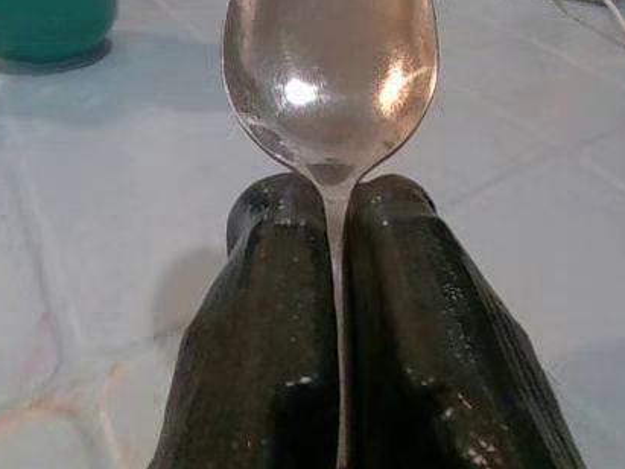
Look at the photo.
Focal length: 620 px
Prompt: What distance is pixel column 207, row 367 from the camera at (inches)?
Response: around 2.4 inches

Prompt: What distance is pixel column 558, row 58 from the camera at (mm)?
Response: around 370 millimeters

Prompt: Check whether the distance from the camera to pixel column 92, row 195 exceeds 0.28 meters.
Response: no

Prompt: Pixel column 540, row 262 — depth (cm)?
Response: around 20.3 centimeters

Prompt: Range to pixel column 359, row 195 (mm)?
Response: around 103 millimeters

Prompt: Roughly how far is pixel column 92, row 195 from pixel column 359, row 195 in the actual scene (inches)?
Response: around 4.7 inches

